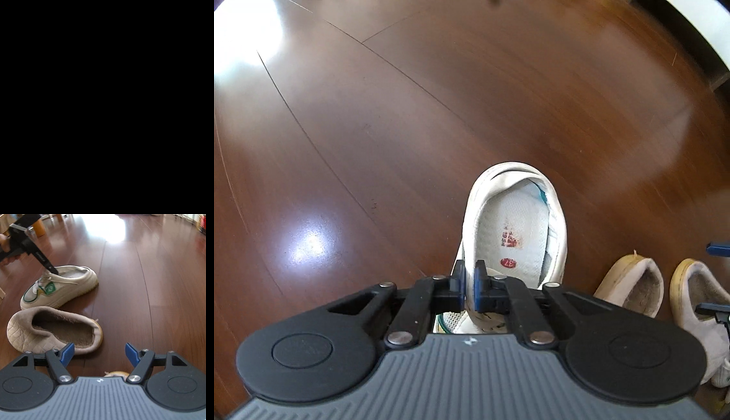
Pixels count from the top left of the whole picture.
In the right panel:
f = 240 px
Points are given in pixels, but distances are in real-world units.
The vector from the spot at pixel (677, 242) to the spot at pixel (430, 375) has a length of 38.4 centimetres.
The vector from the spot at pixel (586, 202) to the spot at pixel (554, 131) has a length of 9.1 centimetres.
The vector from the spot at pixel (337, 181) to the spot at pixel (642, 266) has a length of 34.1 centimetres.
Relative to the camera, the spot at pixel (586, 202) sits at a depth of 25.6 centimetres.
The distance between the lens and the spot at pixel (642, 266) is 21.0 centimetres.
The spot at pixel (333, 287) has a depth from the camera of 21.0 centimetres.
